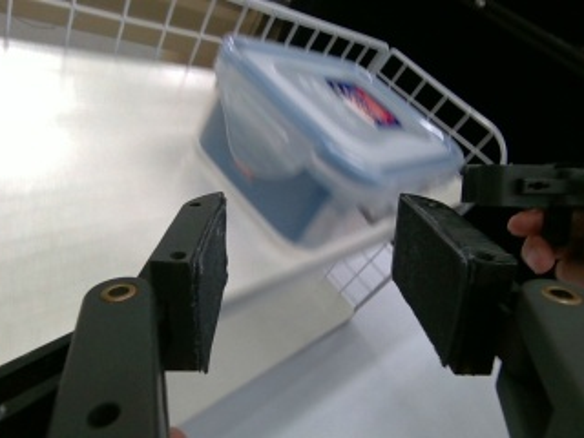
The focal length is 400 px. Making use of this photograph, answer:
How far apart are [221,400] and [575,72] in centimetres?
111.1

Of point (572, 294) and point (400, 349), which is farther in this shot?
point (400, 349)

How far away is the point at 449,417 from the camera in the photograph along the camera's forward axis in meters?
0.429

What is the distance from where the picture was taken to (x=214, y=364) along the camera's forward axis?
1.067 ft

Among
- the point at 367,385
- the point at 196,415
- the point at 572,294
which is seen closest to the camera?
the point at 572,294

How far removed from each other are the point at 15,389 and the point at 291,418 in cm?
31.9

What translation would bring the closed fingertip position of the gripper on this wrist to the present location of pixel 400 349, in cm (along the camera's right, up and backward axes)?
(12.2, -14.4, -35.2)

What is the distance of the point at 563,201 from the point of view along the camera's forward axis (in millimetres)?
215

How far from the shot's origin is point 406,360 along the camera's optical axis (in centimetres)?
45.9

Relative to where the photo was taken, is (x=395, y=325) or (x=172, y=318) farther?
(x=395, y=325)

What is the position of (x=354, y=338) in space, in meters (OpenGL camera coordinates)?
(0.069, -0.133, -0.443)

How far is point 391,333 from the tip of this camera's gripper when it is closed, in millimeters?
403

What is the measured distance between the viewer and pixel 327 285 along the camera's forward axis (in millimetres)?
466

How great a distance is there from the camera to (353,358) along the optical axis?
421mm

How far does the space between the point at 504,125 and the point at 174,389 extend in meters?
1.107

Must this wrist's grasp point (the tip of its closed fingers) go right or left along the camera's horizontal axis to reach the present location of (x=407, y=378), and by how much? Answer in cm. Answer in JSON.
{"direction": "right", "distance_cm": 12.3}

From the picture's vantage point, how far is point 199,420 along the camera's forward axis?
0.978ft

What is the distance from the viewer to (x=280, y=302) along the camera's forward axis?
41.1 cm

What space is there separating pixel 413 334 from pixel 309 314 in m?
0.157

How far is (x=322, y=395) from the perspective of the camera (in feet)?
1.219

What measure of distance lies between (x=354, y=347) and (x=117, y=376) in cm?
41.2

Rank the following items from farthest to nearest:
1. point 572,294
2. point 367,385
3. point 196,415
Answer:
point 367,385 → point 196,415 → point 572,294

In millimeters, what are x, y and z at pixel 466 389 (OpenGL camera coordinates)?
(203, -200, -471)

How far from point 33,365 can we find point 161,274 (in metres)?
0.025

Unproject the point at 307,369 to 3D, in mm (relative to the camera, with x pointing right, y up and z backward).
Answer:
(14, -145, -382)

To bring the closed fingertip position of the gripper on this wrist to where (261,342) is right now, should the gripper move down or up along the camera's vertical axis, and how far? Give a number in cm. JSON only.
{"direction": "down", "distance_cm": 10.6}

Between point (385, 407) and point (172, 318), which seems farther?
point (385, 407)
